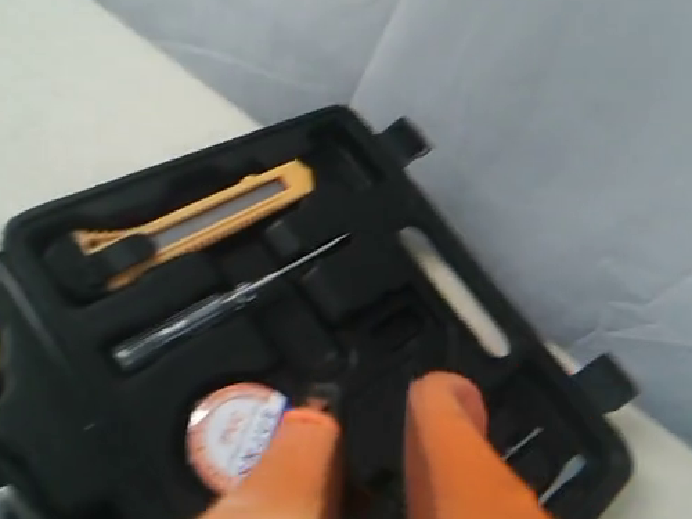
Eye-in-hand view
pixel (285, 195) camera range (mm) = 399
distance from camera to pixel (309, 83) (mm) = 522
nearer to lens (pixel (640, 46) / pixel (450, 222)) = pixel (640, 46)
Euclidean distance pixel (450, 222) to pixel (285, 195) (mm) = 167
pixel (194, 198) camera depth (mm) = 380
